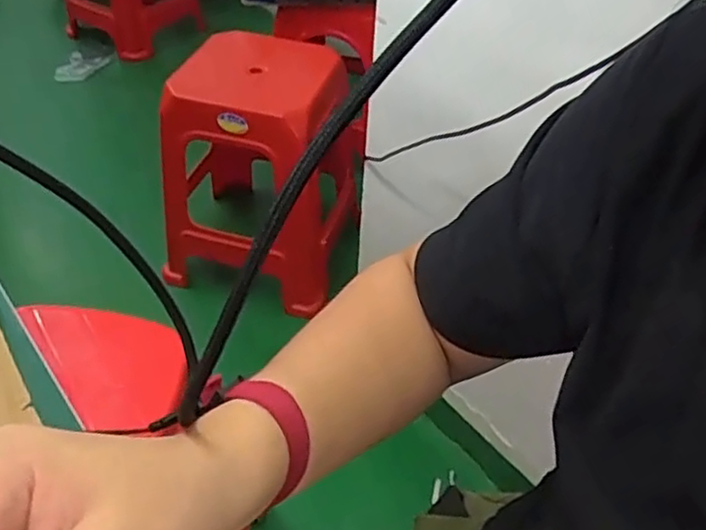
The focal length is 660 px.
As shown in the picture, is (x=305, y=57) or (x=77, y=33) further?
(x=77, y=33)

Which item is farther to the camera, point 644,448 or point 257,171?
point 257,171

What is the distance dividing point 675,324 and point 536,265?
0.081 metres

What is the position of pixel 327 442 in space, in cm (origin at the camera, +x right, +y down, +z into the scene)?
(-1.3, 9.2, 34.8)

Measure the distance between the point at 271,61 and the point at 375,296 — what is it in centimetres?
105.0

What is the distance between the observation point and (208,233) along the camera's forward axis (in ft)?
4.785

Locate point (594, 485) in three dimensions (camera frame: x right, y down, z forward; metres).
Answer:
(0.117, 0.107, 0.327)

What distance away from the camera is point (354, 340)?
1.222 ft

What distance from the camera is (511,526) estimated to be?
47.0 centimetres

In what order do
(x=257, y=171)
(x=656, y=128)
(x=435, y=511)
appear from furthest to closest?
(x=257, y=171), (x=435, y=511), (x=656, y=128)

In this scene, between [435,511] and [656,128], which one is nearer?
[656,128]

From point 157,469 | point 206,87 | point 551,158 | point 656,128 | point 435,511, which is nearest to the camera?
point 157,469

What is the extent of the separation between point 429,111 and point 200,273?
92.0cm

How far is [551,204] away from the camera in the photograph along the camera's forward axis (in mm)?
320

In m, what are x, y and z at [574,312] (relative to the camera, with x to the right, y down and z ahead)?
(0.103, 0.022, 0.311)

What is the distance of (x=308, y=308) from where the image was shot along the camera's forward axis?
155.5 cm

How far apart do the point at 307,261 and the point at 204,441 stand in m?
1.277

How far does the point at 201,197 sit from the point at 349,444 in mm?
1423

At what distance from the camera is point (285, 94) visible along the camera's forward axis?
1.279 meters

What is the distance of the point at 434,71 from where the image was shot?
86.9 cm

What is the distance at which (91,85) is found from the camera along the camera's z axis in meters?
2.251

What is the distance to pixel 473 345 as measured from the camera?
1.312ft

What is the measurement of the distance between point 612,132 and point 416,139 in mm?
648
